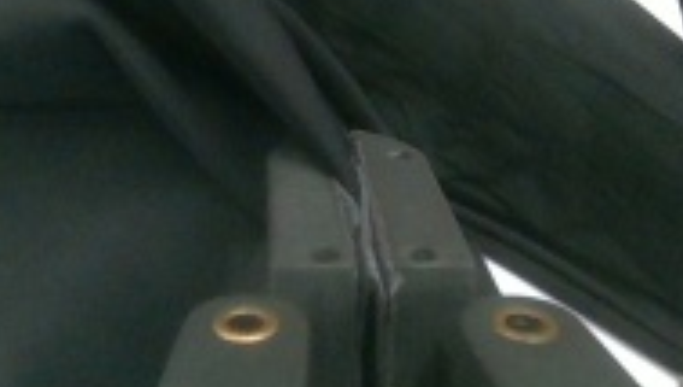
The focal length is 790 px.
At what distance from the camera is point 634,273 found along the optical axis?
0.27 m

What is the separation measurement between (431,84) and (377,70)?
0.02 meters

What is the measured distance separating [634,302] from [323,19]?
0.13 metres

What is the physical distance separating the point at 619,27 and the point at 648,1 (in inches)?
1.91

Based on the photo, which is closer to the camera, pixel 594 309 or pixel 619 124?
pixel 594 309

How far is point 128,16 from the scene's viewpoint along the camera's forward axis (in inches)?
6.07

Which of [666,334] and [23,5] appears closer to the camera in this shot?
[23,5]

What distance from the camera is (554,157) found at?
0.28 meters

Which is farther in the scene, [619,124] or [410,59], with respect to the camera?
[619,124]

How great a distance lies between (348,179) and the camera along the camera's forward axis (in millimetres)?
109

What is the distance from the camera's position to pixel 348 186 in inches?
4.20

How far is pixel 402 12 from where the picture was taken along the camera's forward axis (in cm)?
28.6

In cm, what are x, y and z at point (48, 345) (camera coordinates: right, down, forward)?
(-5.2, 2.7, 13.7)

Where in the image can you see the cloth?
(41, 81)

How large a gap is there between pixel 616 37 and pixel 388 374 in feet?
0.98

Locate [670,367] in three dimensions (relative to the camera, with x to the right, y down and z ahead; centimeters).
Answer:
(10.1, 5.4, 25.8)

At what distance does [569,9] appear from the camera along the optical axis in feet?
1.12

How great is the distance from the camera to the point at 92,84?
6.18 inches
